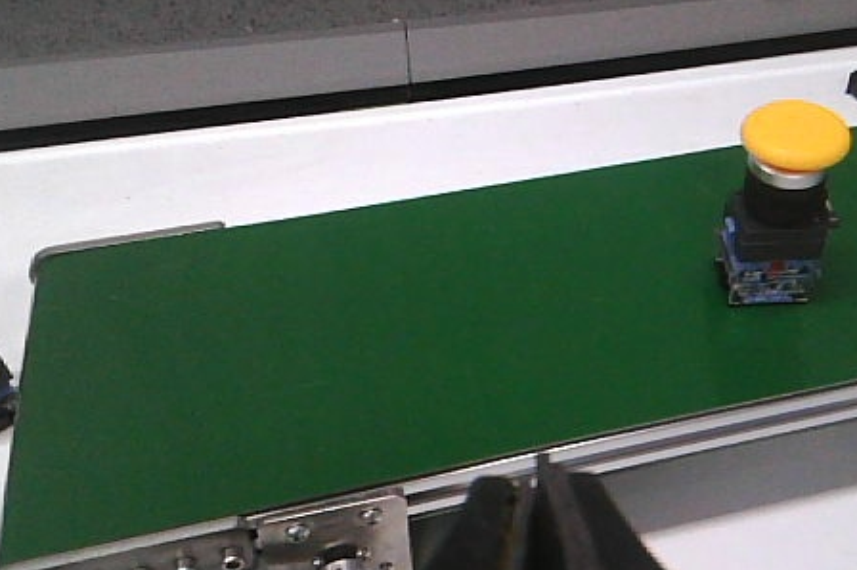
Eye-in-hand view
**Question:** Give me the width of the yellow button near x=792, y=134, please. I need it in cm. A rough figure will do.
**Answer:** Around 4cm

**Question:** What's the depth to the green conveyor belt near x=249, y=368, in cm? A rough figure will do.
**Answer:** Around 35cm

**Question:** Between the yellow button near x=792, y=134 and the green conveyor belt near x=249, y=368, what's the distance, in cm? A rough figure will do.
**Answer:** Around 21cm

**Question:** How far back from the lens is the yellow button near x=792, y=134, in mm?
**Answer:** Around 325mm

